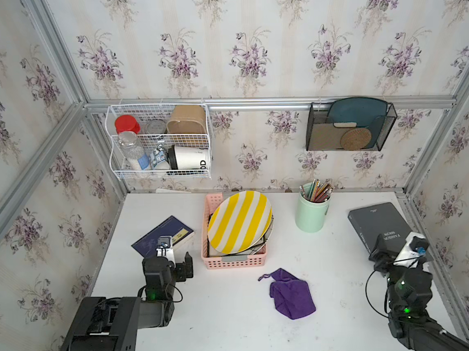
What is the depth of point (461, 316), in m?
0.926
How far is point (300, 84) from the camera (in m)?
0.955
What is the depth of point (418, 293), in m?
0.621
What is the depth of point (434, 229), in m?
1.121
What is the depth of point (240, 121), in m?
1.050
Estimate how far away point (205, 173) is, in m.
0.973
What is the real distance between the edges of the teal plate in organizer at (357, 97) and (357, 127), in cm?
9.1
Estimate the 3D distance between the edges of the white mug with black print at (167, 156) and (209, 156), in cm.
12.7
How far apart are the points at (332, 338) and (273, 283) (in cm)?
23.5
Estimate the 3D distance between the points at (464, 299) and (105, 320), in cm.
103.9
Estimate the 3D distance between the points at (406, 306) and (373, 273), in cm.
10.0
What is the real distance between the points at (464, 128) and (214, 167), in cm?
87.5
